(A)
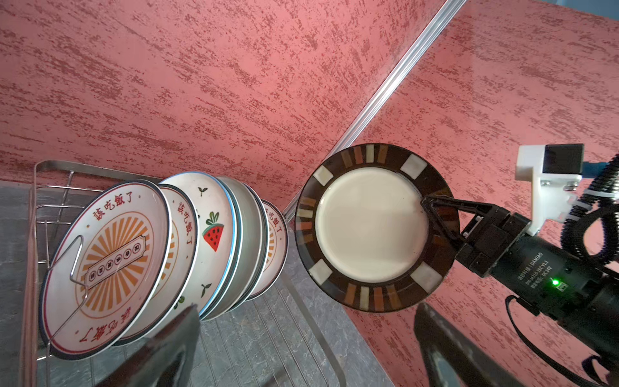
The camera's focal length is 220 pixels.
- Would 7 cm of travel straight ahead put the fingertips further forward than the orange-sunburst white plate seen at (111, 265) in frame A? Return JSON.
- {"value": false}
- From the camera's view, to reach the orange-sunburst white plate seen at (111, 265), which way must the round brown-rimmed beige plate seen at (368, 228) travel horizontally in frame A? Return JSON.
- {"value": "left"}
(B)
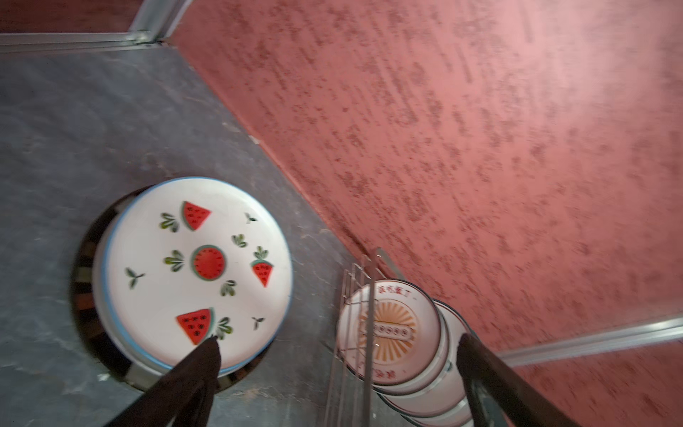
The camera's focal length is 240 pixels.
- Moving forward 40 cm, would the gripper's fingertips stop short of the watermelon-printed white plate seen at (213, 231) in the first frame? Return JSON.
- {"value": false}
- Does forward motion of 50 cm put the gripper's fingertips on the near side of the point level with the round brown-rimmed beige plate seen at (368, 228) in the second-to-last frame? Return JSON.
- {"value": false}
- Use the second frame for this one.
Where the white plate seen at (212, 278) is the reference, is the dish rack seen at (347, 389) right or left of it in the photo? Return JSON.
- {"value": "right"}
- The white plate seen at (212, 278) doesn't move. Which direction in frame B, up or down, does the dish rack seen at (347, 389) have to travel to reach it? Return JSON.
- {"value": "up"}
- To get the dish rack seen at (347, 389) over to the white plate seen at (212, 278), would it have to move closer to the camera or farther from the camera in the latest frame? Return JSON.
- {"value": "closer"}
